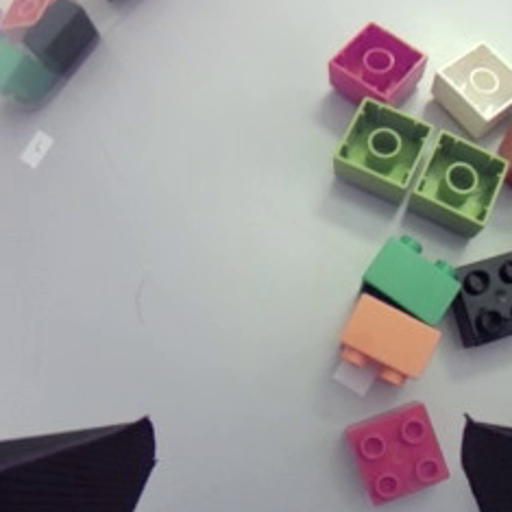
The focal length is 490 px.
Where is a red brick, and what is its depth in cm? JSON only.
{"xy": [397, 456], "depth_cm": 17.7}
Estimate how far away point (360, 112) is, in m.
0.190
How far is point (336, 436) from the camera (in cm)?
19.9
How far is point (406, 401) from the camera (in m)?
0.198
